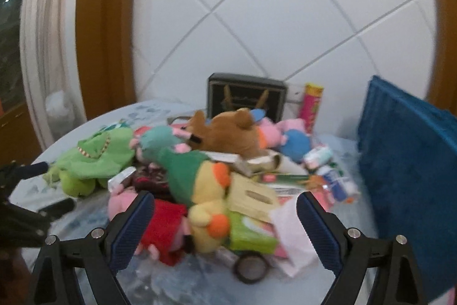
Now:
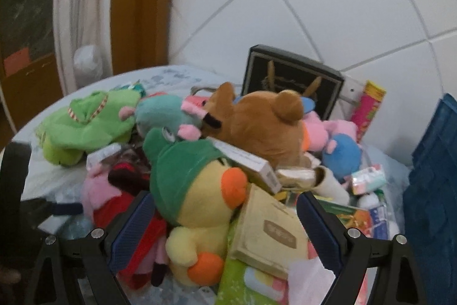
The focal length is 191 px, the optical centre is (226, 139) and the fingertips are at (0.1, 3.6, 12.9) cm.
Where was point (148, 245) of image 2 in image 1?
[176, 222]
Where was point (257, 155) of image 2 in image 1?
[230, 153]
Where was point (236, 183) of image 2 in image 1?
[222, 172]
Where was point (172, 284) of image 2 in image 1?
[196, 257]
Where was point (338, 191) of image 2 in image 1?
[295, 169]
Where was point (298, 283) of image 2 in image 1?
[279, 222]
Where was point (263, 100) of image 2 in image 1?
[226, 118]
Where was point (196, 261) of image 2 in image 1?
[211, 220]
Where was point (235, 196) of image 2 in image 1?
[224, 179]
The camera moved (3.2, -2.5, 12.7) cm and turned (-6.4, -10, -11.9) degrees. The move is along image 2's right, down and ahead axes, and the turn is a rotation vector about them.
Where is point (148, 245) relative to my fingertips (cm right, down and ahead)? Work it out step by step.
In image 1: (176, 222)
Lens distortion: too large to triangulate
Depth by eye ~ 16.1 cm
Right of the camera ~ -8.0 cm
Down from the camera ~ 10.8 cm
Offset = (right, down, depth) - fingertips = (-8.0, 10.8, 16.1) - (0.1, 3.6, 12.9) = (-8.1, 7.2, 3.2) cm
Between the fingers? no
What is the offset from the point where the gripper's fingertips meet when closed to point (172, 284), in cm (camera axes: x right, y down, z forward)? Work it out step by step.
In image 1: (196, 257)
Lens distortion: too large to triangulate
Depth by eye ~ 19.1 cm
Right of the camera ~ -7.1 cm
Down from the camera ~ 19.2 cm
Offset = (right, down, depth) - fingertips = (-7.1, 19.2, 19.1) - (0.1, 3.6, 12.9) = (-7.2, 15.6, 6.2) cm
Between the fingers? no
